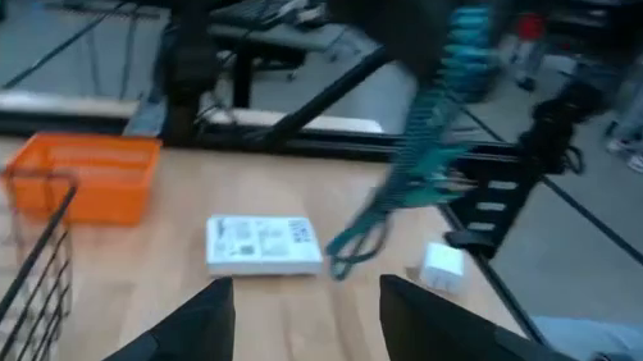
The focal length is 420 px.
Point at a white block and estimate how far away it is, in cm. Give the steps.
Pixel: (443, 265)
Endpoints: (422, 263), (462, 272)
Apparent span = sqrt((462 - 422)**2 + (272 - 263)**2) = 41 px
Actual span ~ 4.0 cm
Distance = focal length * actual span / apparent span = 420 * 4.0 / 41 = 41.0 cm
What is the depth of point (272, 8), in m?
1.16
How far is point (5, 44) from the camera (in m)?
3.69
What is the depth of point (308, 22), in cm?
114.9
